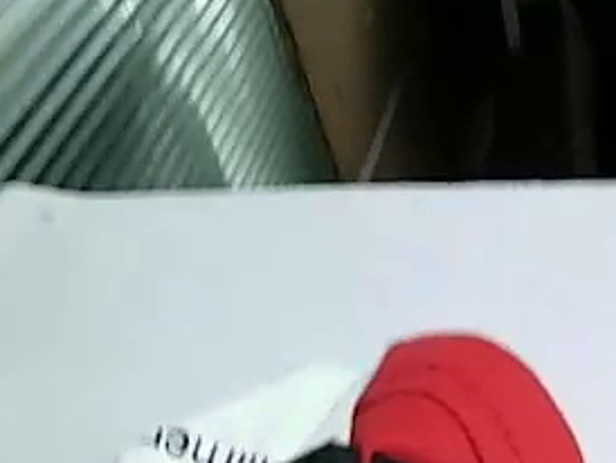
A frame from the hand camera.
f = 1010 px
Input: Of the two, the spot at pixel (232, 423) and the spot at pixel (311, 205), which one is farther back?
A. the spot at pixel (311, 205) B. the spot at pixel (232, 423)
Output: A
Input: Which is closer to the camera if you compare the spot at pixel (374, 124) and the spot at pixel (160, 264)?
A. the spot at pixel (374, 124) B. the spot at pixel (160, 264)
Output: B
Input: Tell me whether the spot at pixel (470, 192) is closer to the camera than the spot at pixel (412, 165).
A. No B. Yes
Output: B
